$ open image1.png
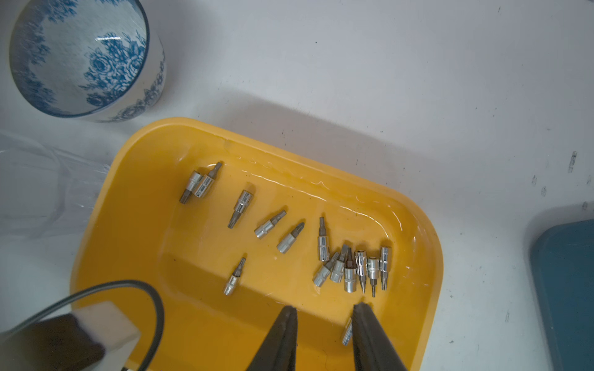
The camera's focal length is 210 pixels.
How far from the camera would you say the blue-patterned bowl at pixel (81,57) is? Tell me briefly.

Around 20.5 cm.

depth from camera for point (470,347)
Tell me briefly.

Around 19.9 cm.

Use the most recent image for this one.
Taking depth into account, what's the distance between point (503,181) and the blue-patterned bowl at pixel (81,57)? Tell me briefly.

About 44.0 cm apart.

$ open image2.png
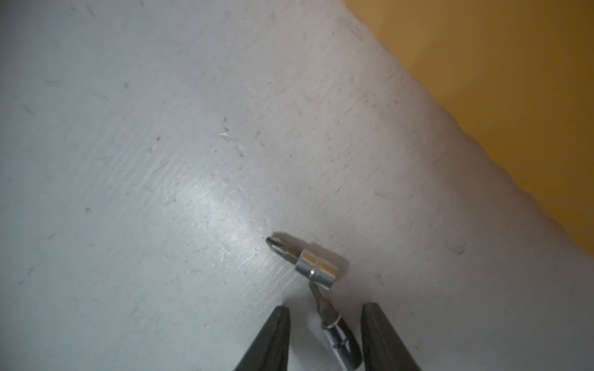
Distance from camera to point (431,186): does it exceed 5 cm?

yes

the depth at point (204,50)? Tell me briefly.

8.6 cm, roughly.

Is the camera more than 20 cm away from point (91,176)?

no

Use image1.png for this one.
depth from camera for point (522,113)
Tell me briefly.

Its depth is about 22.1 cm.

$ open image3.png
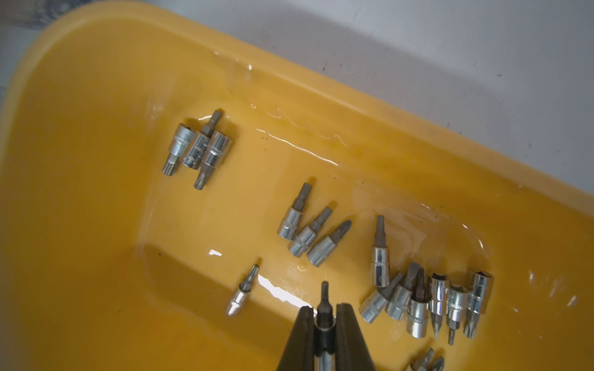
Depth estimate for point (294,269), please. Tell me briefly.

13.8 cm from the camera.

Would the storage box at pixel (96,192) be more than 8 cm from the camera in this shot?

yes

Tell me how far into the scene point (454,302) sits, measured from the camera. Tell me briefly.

Roughly 12.4 cm.

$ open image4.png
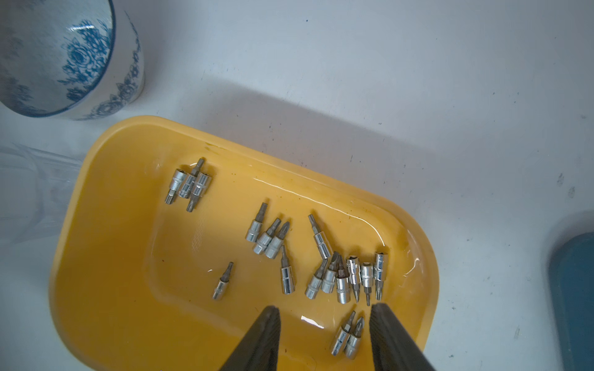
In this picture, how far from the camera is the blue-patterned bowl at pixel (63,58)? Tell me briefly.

Approximately 19.5 cm.

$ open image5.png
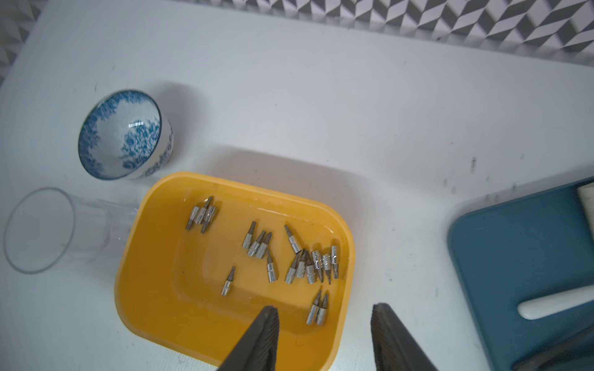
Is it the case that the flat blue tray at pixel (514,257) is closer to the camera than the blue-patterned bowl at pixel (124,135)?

yes

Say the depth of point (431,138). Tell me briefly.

28.5 cm.

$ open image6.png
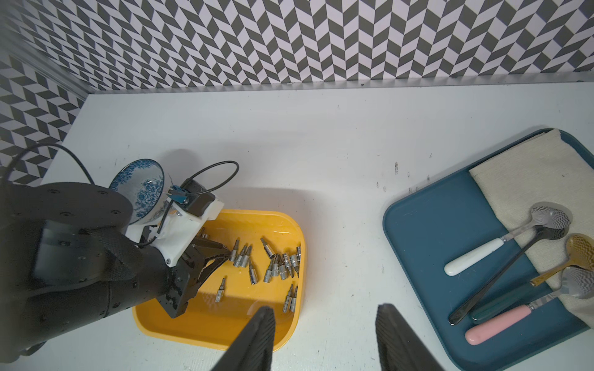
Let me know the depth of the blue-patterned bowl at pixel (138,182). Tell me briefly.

Maybe 39.7 cm.

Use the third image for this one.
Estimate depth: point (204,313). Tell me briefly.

About 14.6 cm.

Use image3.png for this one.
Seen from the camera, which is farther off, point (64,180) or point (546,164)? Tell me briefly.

Point (546,164), by depth.

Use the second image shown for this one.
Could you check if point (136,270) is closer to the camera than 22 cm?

yes

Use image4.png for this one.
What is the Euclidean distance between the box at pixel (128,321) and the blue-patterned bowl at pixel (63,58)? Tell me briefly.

Close to 23.3 cm.

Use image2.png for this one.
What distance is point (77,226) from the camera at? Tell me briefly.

Depth: 9.4 cm.

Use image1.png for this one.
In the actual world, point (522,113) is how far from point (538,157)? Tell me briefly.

About 4.7 cm apart.

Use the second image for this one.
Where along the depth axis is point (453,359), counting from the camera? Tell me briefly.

Roughly 9.6 cm.

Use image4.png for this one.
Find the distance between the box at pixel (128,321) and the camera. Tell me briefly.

That's 17.5 cm.

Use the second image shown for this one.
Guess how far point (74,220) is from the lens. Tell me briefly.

Roughly 9.3 cm.

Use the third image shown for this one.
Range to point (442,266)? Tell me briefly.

Somewhere near 13.0 cm.

